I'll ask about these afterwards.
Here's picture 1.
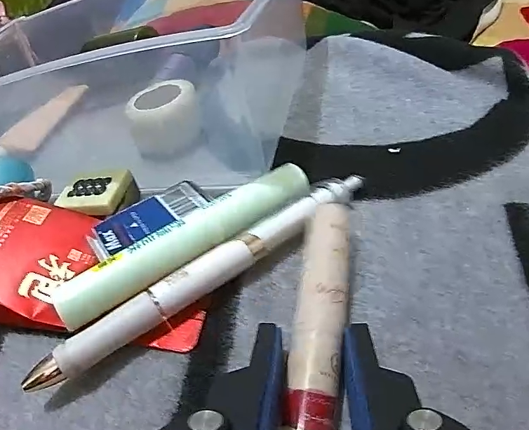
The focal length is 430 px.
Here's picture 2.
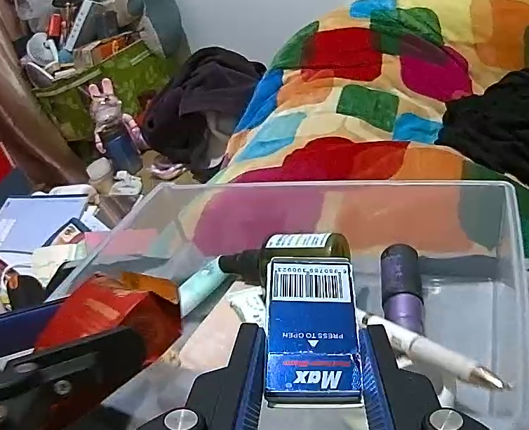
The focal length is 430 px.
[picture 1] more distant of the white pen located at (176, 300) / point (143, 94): point (143, 94)
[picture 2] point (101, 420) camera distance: 247 millimetres
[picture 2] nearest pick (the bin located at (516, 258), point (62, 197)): the bin located at (516, 258)
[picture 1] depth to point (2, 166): 186 millimetres
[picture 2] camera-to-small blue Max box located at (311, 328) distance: 121 millimetres
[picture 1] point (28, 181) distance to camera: 195 millimetres
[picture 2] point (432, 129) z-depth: 677 millimetres
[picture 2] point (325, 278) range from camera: 136 millimetres
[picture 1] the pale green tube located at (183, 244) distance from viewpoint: 148 millimetres
